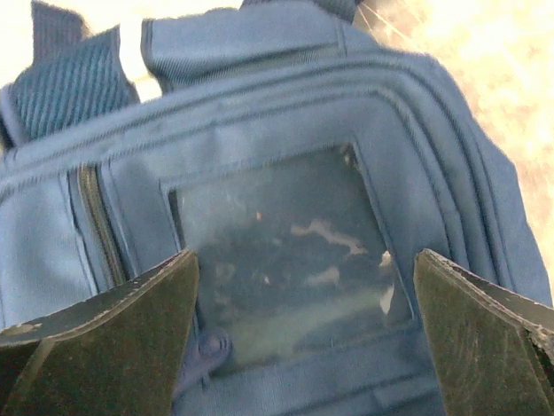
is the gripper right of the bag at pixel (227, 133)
yes
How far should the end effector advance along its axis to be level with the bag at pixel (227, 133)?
1.8 inches
